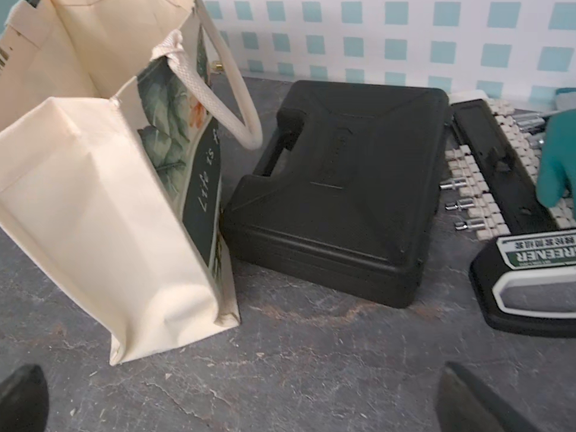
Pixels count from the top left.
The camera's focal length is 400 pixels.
Is the gap between the fingertips and the black case at (333, 222) smaller than 70 centimetres?
yes
What distance separates the canvas bag at (88, 163) from the camera? No need to be exact. Write numbers in words.
twenty-eight centimetres
How far to the side of the end effector does the canvas bag at (88, 163) lie? No need to be exact. Write numbers in words.
eleven centimetres to the left
